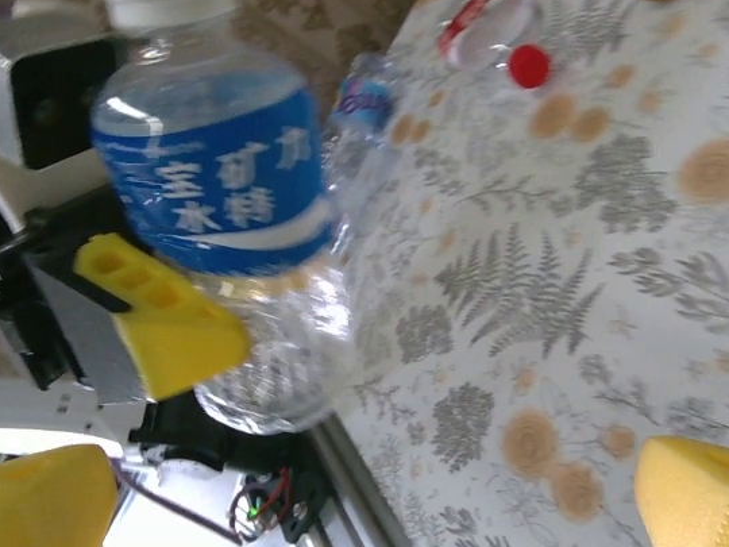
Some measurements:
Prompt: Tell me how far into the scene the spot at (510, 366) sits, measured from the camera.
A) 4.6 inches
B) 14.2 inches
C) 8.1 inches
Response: B)

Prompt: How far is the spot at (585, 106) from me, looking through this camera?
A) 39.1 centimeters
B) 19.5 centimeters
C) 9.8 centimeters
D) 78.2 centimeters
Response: A)

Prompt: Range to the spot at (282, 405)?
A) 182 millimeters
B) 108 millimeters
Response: A)

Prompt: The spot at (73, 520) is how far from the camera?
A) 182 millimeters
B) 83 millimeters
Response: B)

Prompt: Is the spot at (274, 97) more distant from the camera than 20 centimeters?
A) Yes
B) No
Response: B)

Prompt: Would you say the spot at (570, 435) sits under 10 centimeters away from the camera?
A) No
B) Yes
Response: A)

